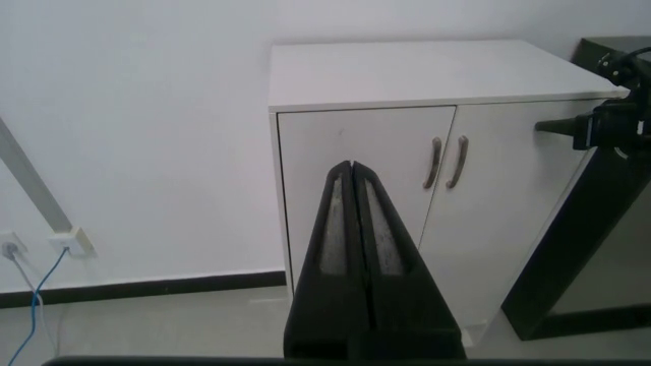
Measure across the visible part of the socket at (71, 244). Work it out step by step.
Physical span ≈ 9.2 cm
Opposite edges: (56, 250), (88, 239)
Span in pixels = √((88 − 56)² + (250 − 239)²) = 34 px
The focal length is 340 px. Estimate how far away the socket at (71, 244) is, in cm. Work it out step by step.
Depth = focal length × physical span ÷ span in pixels = 340 × 9.2 ÷ 34 = 92.0 cm
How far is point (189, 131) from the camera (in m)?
0.76
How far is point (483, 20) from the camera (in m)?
0.68
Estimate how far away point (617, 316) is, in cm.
101.0
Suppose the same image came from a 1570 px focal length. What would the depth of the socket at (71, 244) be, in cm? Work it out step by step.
Depth = focal length × physical span ÷ span in pixels = 1570 × 9.2 ÷ 34 = 424.8 cm
